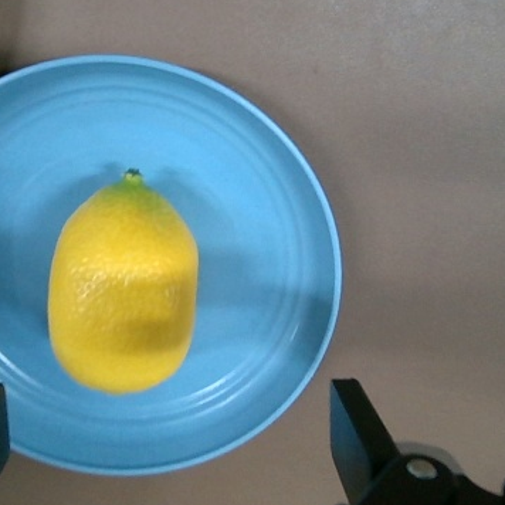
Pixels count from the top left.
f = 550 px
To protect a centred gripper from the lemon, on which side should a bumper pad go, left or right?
Left

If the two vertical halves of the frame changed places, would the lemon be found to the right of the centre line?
Yes

